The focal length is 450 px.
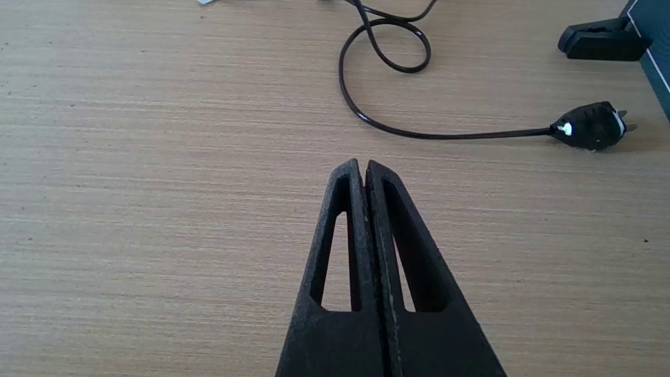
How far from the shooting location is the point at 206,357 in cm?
25.0

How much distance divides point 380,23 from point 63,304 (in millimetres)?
339

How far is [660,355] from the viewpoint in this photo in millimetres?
270

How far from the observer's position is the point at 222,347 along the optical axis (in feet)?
0.832

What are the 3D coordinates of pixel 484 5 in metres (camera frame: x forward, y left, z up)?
(0.442, -0.149, 0.182)

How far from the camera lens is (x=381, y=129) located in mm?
347

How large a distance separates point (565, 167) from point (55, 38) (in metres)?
0.437

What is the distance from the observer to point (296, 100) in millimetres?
359

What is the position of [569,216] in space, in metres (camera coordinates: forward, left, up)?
(0.320, -0.168, -0.020)

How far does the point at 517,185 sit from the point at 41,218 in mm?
333

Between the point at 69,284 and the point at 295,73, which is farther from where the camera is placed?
the point at 295,73

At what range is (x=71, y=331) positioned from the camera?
0.826ft

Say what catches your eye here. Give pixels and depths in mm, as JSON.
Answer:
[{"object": "black clip", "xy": [603, 43], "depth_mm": 399}, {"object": "small black plug", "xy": [593, 127], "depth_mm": 339}]

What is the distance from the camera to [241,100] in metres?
0.354

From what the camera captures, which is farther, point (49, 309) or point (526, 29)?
point (526, 29)

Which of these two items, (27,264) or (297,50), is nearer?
(27,264)

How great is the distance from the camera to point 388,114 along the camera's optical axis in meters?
0.359

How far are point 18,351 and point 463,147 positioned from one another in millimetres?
322
